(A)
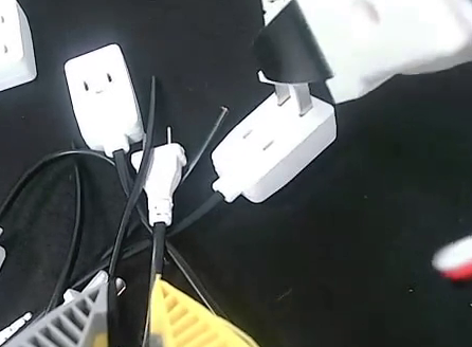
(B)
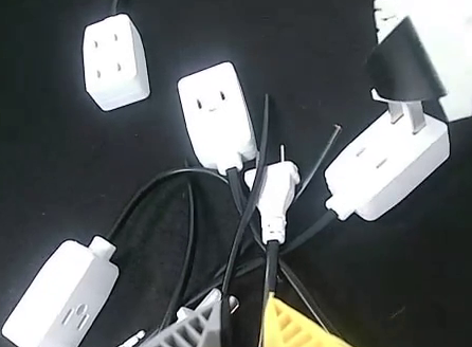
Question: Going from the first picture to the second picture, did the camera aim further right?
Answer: no

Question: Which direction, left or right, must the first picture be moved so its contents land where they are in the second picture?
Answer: right

